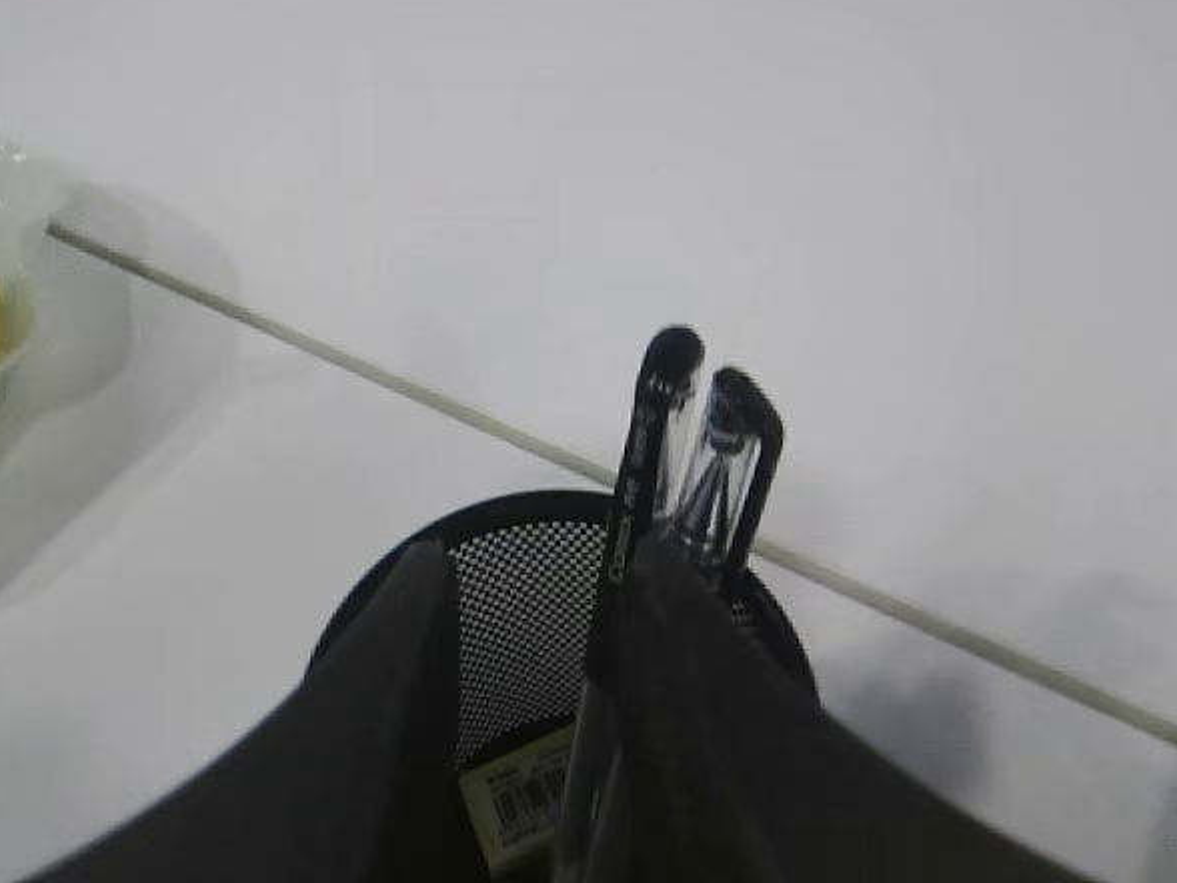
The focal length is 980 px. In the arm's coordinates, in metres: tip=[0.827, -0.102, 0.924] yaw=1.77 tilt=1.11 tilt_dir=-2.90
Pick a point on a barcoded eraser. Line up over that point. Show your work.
Barcoded eraser: pixel (527, 795)
Where the gripper would land: (567, 807)
Gap right in the picture ≈ -0.008 m
Gap up in the picture ≈ 0.003 m
Picture right, in the arm's axes = (cos(yaw), sin(yaw)) = (cos(1.77), sin(1.77)) = (-0.198, 0.980)
Picture up, in the arm's axes = (-sin(yaw), cos(yaw)) = (-0.980, -0.198)
Move = gap right × picture right + gap up × picture up = -0.008 × (-0.198, 0.980) + 0.003 × (-0.980, -0.198) = (-0.001, -0.008) m
Goal = tip + move = (0.827, -0.102) + (-0.001, -0.008) = (0.826, -0.110) m
Length of the move = √((-0.001)² + (-0.008)²) = 0.008 m
Already lined up (within 0.02 m)? 0.008 < 0.02, so yes
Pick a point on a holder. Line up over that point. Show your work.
Holder: pixel (499, 507)
Where the gripper would land: (567, 807)
Gap right in the picture ≈ -0.008 m
Gap up in the picture ≈ 0.036 m
Picture right, in the arm's axes = (cos(yaw), sin(yaw)) = (cos(1.77), sin(1.77)) = (-0.198, 0.980)
Picture up, in the arm's axes = (-sin(yaw), cos(yaw)) = (-0.980, -0.198)
Move = gap right × picture right + gap up × picture up = -0.008 × (-0.198, 0.980) + 0.036 × (-0.980, -0.198) = (-0.034, -0.015) m
Goal = tip + move = (0.827, -0.102) + (-0.034, -0.015) = (0.793, -0.117) m
Length of the move = √((-0.034)² + (-0.015)²) = 0.037 m
Already lined up (within 0.02 m)? 0.037 ≥ 0.02, so no
